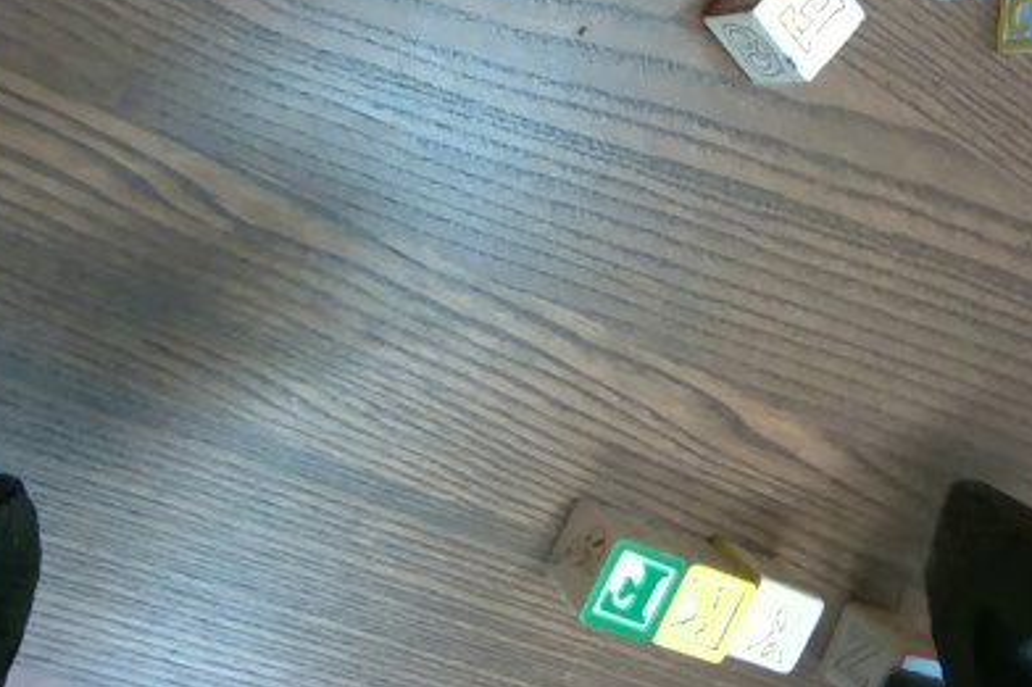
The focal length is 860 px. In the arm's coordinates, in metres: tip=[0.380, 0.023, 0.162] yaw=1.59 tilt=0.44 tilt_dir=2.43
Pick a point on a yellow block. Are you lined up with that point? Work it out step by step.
Yellow block: at (712, 601)
Going straight down, the gripper lands at: (297, 266)
Offset right in the picture ≈ 0.129 m
Offset up in the picture ≈ -0.113 m
Picture right, in the arm's axes = (cos(yaw), sin(yaw)) = (cos(1.59), sin(1.59)) = (-0.019, 1.000)
Picture up, in the arm's axes = (-sin(yaw), cos(yaw)) = (-1.000, -0.019)
Move = offset right × picture right + offset up × picture up = 0.129 × (-0.019, 1.000) + (-0.113) × (-1.000, -0.019) = (0.111, 0.131) m
Target = tip + move = (0.380, 0.023) + (0.111, 0.131) = (0.491, 0.154) m
Distance to move = √(0.111² + 0.131²) = 0.172 m
Lined up (within 0.02 m)? 0.172 ≥ 0.02, so no
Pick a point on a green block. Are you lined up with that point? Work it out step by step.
Green block: at (641, 575)
Going straight down, the gripper lands at: (297, 266)
Offset right in the picture ≈ 0.102 m
Offset up in the picture ≈ -0.099 m
Picture right, in the arm's axes = (cos(yaw), sin(yaw)) = (cos(1.59), sin(1.59)) = (-0.019, 1.000)
Picture up, in the arm's axes = (-sin(yaw), cos(yaw)) = (-1.000, -0.019)
Move = offset right × picture right + offset up × picture up = 0.102 × (-0.019, 1.000) + (-0.099) × (-1.000, -0.019) = (0.097, 0.104) m
Target = tip + move = (0.380, 0.023) + (0.097, 0.104) = (0.477, 0.127) m
Distance to move = √(0.097² + 0.104²) = 0.142 m
Lined up (within 0.02 m)? 0.142 ≥ 0.02, so no
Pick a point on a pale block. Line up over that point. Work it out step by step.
Pale block: at (788, 14)
Going straight down, the gripper lands at: (297, 266)
Offset right in the picture ≈ 0.143 m
Offset up in the picture ≈ 0.076 m
Picture right, in the arm's axes = (cos(yaw), sin(yaw)) = (cos(1.59), sin(1.59)) = (-0.019, 1.000)
Picture up, in the arm's axes = (-sin(yaw), cos(yaw)) = (-1.000, -0.019)
Move = offset right × picture right + offset up × picture up = 0.143 × (-0.019, 1.000) + 0.076 × (-1.000, -0.019) = (-0.079, 0.142) m
Target = tip + move = (0.380, 0.023) + (-0.079, 0.142) = (0.301, 0.165) m
Distance to move = √((-0.079)² + 0.142²) = 0.162 m
Lined up before moving (within 0.02 m)? 0.162 ≥ 0.02, so no
